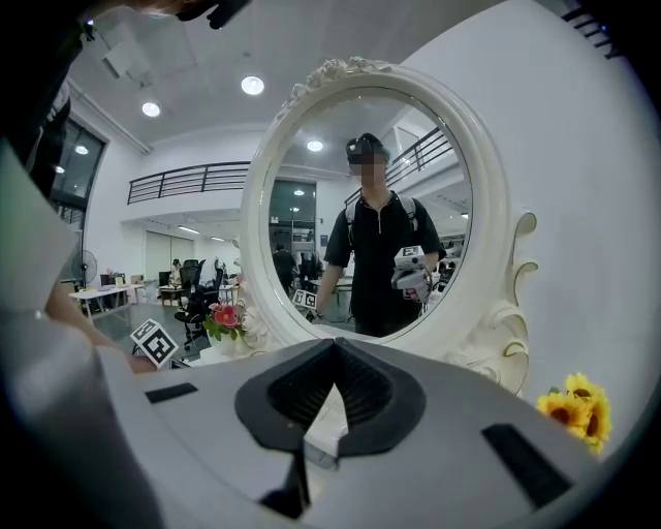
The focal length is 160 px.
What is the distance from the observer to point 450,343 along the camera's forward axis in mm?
167

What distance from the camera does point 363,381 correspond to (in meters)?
0.073

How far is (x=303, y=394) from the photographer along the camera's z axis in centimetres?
7.1

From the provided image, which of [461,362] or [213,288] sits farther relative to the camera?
[213,288]

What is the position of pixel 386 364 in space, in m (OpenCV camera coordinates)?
(0.027, 0.051, 0.070)

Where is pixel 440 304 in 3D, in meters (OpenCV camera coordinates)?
(0.150, 0.058, 0.194)

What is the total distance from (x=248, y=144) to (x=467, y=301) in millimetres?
4952

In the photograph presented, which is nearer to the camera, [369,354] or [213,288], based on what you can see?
[369,354]

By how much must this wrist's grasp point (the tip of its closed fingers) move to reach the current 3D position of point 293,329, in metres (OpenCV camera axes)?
(-0.078, 0.085, 0.204)

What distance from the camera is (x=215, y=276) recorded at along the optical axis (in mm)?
1919

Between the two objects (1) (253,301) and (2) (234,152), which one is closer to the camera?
(1) (253,301)

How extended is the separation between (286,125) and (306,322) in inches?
19.63

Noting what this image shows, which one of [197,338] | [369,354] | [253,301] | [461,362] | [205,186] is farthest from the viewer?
[205,186]

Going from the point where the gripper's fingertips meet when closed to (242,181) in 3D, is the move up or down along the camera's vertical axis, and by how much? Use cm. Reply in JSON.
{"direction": "up", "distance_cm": 200.5}

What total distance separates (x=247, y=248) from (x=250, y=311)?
0.529 ft

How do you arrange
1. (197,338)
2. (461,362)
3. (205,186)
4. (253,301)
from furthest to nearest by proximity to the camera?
(205,186) > (197,338) > (253,301) > (461,362)

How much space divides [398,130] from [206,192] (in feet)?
16.927

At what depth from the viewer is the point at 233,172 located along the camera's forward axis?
308.6 centimetres

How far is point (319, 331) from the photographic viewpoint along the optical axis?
325 mm

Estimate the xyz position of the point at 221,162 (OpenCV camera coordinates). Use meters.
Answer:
(-2.788, -2.501, 2.997)

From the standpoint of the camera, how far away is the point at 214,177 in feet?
9.685

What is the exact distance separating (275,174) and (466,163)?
1.437 feet

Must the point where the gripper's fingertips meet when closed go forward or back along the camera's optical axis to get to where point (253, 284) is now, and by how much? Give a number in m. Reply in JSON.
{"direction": "forward", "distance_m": 0.246}

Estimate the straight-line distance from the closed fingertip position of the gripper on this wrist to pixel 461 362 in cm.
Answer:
20.7

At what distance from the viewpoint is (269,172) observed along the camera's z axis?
0.376 meters

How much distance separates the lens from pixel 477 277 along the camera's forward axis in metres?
0.156
